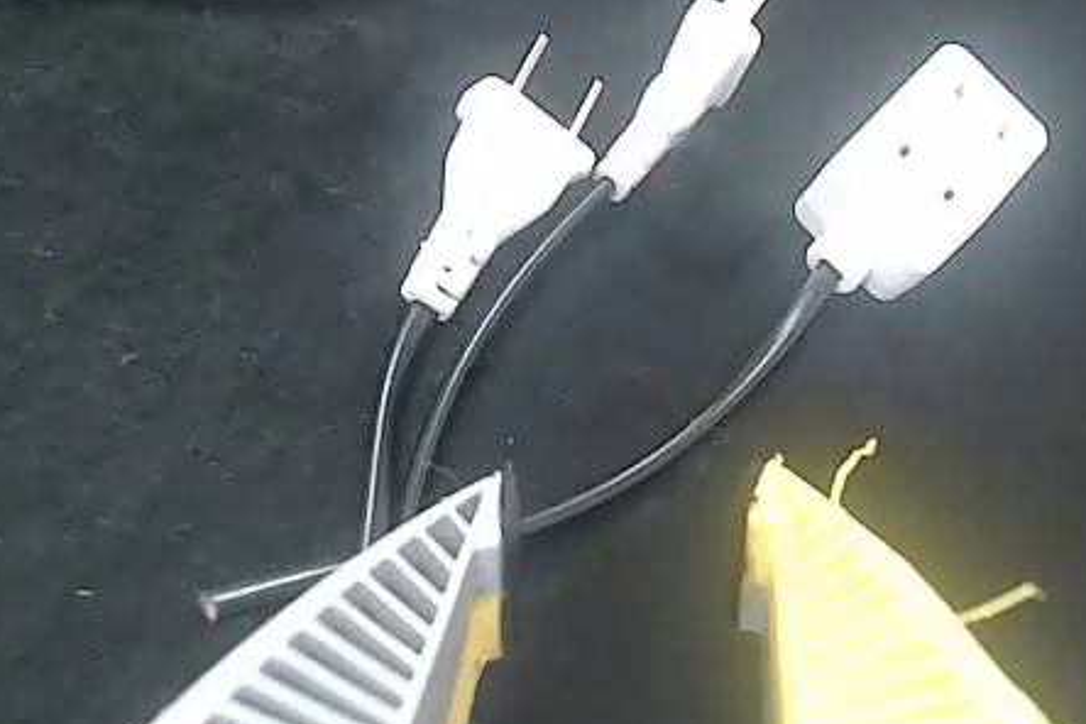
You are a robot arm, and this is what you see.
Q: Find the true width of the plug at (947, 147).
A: It measures about 2.9 cm.
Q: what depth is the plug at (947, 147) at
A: That's 21.6 cm.
